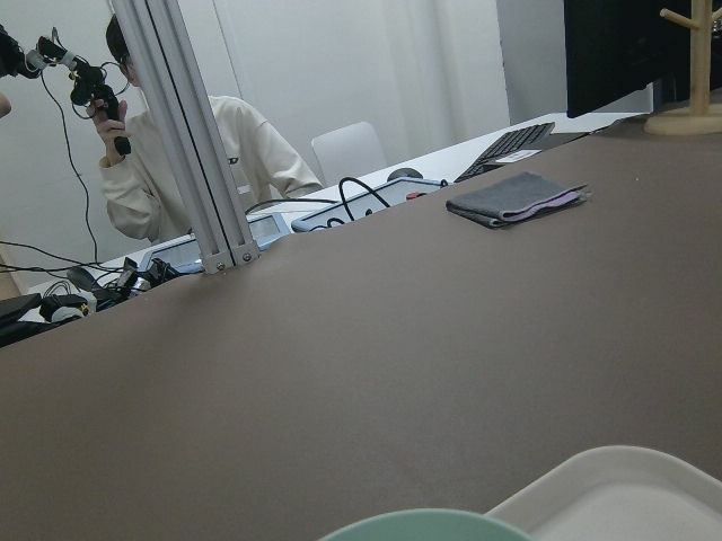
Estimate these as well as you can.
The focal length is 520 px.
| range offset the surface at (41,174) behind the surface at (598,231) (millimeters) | 1682 |
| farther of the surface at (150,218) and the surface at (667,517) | surface at (150,218) |
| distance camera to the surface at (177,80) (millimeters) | 559 |
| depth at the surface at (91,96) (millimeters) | 1159 |
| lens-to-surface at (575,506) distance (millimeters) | 230 |
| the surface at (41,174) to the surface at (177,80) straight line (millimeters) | 2000 |
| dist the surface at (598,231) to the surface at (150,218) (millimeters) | 1275 |
